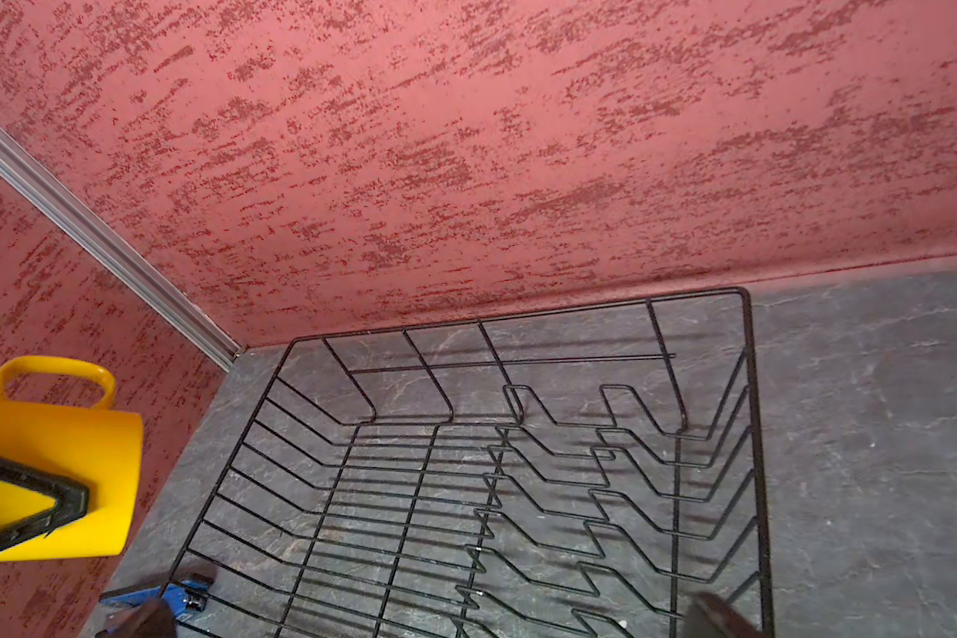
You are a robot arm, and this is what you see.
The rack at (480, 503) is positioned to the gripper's right.
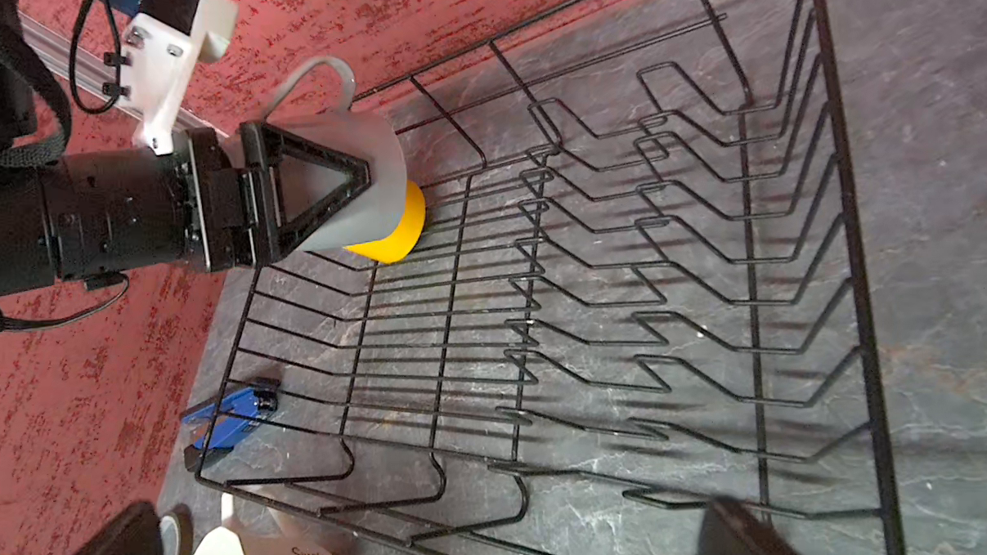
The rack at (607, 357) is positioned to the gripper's right.
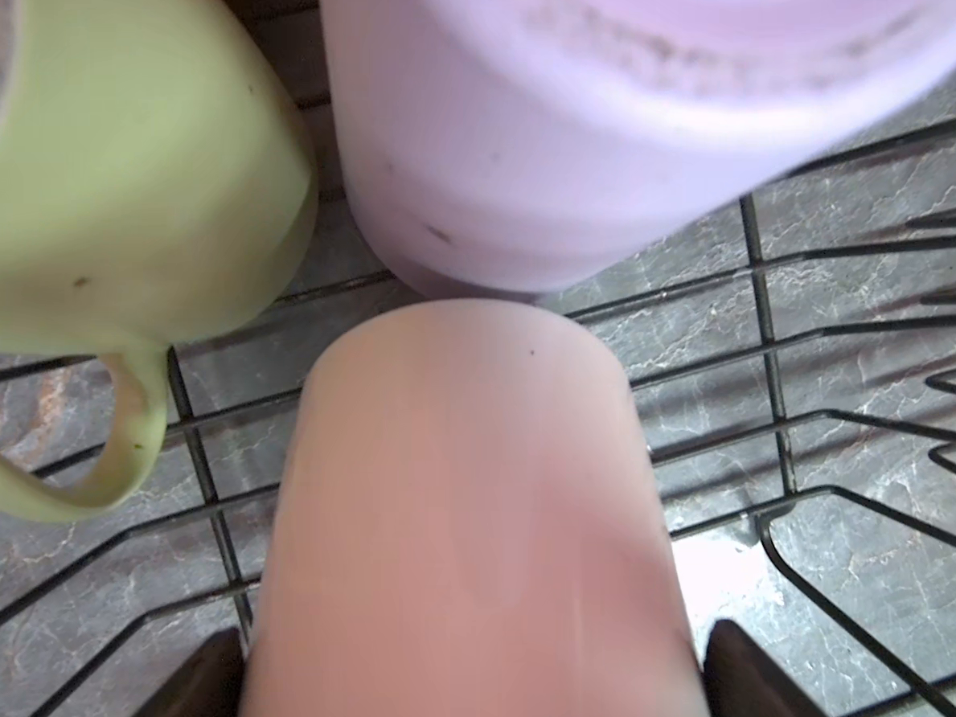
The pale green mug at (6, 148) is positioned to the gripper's left.
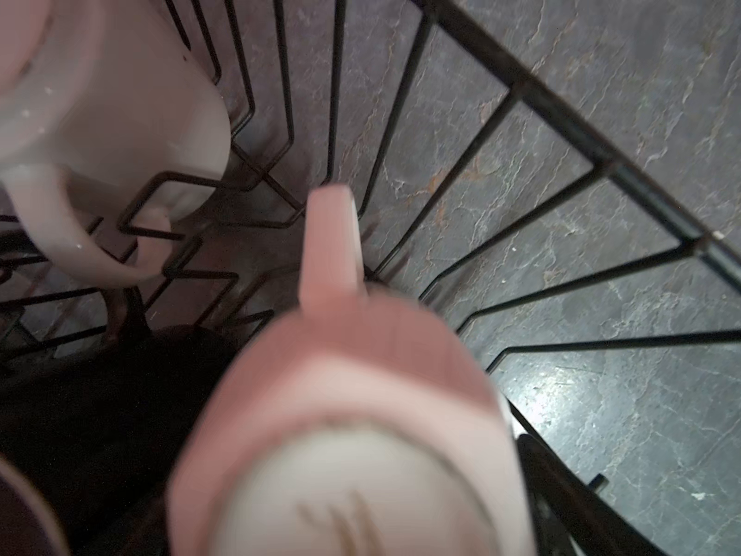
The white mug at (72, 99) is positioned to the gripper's left.
